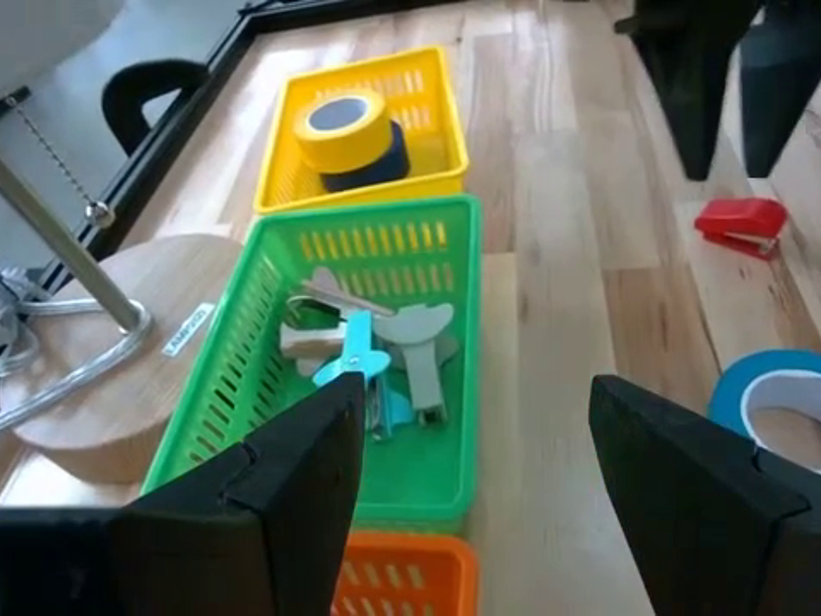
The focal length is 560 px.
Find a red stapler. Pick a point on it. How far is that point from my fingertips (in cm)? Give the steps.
Where the fingertips would meet: pixel (481, 410), depth ≈ 11.0 cm
Red stapler: pixel (739, 223), depth ≈ 27.4 cm
Ahead = object depth - fingertip depth = 27.4 - 11.0 = 16.4 cm
Right of the fingertips ≈ 14.4 cm
Down from the fingertips ≈ -6.4 cm
Total distance = sqrt(ahead^2 + right^2 + down^2) = sqrt(16.4^2 + 14.4^2 + (-6.4)^2) = 22.7 cm
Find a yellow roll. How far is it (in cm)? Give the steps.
Location: (344, 125)
Edge pixels: (301, 148), (389, 116)
Size in the image = sqrt((389 - 301)^2 + (148 - 116)^2) = 94 px
Real size ≈ 5.9 cm
Depth = focal length * real size / size in the image = 560 * 5.9 / 94 = 35.1 cm
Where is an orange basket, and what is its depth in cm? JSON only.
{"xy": [409, 574], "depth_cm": 16.9}
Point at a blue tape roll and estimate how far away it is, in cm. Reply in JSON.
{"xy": [796, 379], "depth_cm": 20.8}
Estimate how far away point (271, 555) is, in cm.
6.6
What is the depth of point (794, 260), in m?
0.274
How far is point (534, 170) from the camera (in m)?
0.362
